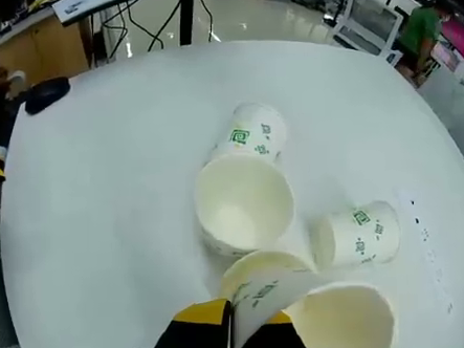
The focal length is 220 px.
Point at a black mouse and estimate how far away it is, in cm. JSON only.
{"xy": [58, 90], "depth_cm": 27.3}
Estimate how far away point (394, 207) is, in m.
0.278
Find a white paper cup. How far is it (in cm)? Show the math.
Pixel: (261, 198)
Edge pixels: (232, 156), (256, 249)
Size in the image = sqrt((256 - 232)**2 + (249 - 156)**2) = 96 px
Actual size ~ 7.0 cm
Depth = focal length * actual size / size in the image = 220 * 7.0 / 96 = 16.0 cm
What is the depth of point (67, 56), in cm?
106.1
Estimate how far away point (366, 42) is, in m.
1.125
